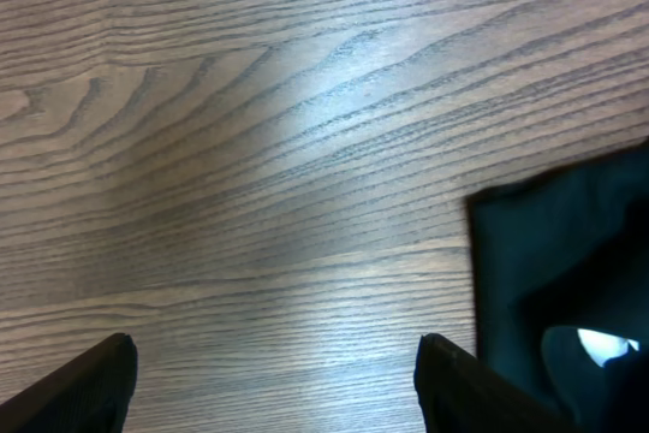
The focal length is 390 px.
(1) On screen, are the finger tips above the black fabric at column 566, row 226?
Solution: No.
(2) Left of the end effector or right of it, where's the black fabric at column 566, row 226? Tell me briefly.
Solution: That's right.
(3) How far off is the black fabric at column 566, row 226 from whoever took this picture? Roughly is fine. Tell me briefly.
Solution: 22 cm or so.
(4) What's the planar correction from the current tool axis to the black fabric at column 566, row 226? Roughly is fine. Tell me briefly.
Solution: Go 17 cm right and 3 cm down.
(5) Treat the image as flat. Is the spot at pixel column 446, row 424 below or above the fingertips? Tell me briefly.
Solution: In the image, the spot at pixel column 446, row 424 is below the fingertips.
